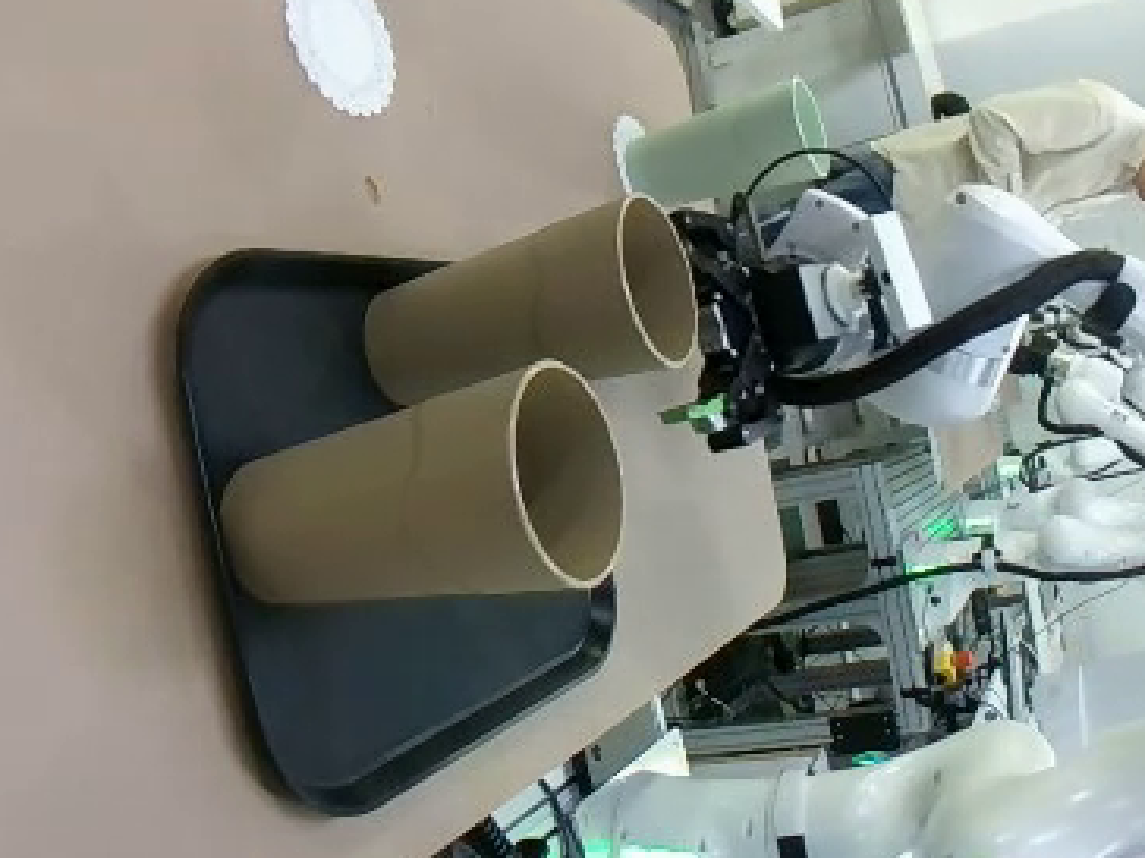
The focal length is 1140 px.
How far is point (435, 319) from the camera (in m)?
0.544
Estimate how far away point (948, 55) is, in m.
3.555
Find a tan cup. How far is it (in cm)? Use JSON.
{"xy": [485, 488], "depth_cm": 39.8}
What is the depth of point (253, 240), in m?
0.492
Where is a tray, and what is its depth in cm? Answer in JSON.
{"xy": [360, 696], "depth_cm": 51.8}
